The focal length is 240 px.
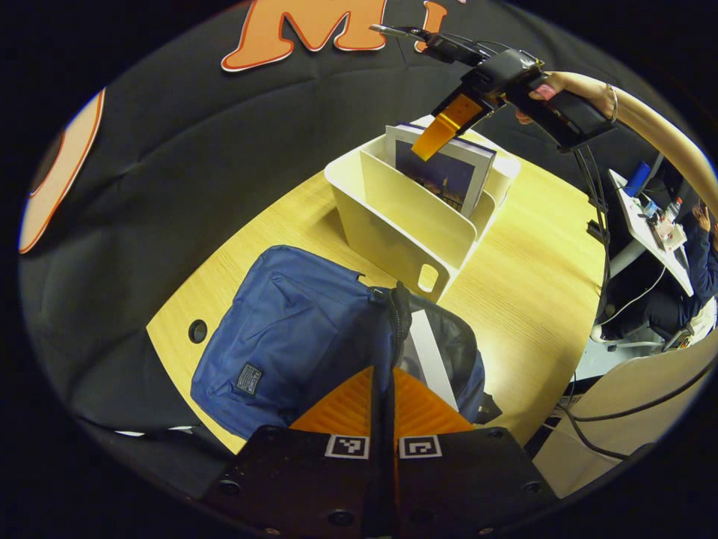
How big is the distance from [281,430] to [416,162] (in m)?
0.38

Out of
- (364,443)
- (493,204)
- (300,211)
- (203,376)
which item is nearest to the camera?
(364,443)

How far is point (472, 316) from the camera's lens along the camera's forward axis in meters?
0.39

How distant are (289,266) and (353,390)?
0.28m

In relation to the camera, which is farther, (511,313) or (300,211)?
(300,211)

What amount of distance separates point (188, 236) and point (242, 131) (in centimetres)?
26.2

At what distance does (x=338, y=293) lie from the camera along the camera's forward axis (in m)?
0.35

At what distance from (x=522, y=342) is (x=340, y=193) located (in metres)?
0.43

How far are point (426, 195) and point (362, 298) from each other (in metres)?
0.20

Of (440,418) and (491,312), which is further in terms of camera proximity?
(491,312)

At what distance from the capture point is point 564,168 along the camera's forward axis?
0.76 meters

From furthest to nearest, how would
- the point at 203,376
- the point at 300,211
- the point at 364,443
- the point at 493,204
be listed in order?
1. the point at 300,211
2. the point at 493,204
3. the point at 203,376
4. the point at 364,443

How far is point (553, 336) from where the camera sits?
0.34 m

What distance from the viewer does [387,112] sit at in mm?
574

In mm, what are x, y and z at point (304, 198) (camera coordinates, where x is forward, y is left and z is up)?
(579, 141, 205)

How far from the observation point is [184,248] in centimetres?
42.0

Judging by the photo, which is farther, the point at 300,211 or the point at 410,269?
the point at 300,211

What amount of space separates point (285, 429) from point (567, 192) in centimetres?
93.2

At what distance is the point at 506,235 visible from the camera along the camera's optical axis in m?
0.47

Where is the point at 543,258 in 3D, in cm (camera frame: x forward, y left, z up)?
(42.7, -41.7, 3.1)

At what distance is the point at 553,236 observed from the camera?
0.45 m

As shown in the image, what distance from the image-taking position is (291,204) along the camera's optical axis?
1.883ft

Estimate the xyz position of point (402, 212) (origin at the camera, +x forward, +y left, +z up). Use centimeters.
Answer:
(42.0, -7.8, 11.9)
